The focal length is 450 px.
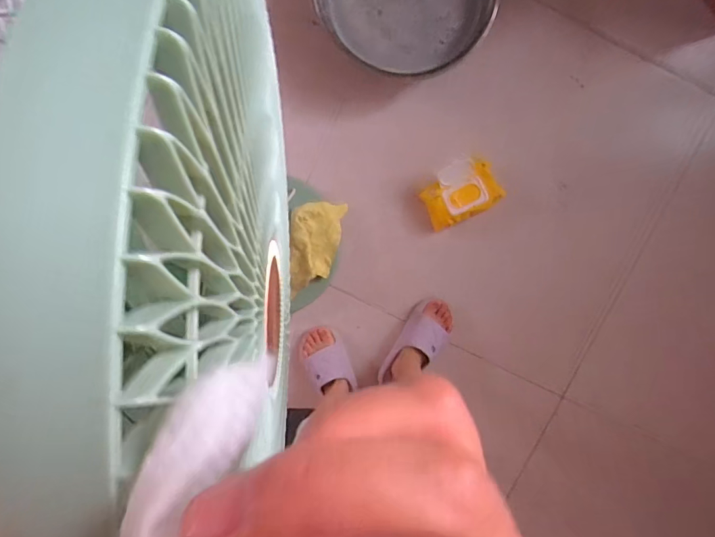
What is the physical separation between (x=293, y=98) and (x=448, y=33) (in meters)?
0.369

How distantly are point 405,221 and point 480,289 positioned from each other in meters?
0.407

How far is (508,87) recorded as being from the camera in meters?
0.911

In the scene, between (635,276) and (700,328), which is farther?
(635,276)

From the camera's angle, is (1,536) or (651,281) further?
(651,281)

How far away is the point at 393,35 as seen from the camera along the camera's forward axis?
3.228 ft

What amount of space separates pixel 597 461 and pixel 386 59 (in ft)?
4.825

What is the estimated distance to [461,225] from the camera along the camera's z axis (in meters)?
1.316

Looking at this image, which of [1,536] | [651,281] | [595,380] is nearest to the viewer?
[1,536]

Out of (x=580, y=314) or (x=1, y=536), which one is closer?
(x=1, y=536)

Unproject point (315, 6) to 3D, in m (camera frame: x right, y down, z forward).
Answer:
(-0.087, -0.548, 0.946)

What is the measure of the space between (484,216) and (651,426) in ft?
2.545

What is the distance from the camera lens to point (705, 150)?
1021 millimetres

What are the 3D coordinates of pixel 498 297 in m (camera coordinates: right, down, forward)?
(0.402, 0.083, 1.268)

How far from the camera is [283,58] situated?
0.978 m

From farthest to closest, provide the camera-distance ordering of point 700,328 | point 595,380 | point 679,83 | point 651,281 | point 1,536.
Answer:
point 595,380
point 679,83
point 651,281
point 700,328
point 1,536

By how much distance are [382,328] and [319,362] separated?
0.552ft

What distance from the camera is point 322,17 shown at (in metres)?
0.954

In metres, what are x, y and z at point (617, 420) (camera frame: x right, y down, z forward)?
(0.809, 0.471, 1.373)

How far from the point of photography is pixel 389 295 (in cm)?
107.1

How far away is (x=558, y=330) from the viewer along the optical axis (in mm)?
1123

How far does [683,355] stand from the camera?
107.6cm

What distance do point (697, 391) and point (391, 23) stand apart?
1.121 metres
